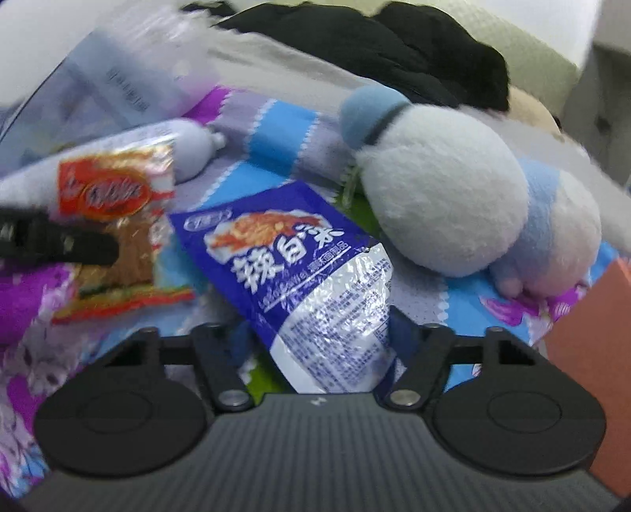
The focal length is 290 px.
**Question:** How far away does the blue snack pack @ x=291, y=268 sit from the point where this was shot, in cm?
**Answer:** 13.5 centimetres

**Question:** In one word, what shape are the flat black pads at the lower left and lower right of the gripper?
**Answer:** Round

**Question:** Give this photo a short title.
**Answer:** Gripper Over a Cluttered Bed

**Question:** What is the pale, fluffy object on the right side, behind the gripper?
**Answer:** It is a white and light blue stuffed toy.

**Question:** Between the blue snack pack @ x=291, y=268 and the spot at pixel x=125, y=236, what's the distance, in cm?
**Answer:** 13.0 centimetres

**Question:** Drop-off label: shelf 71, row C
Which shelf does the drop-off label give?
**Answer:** The label gives shelf 71.

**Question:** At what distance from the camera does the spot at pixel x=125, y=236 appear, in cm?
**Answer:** 17.3 centimetres

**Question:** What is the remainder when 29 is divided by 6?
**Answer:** The remainder is 5

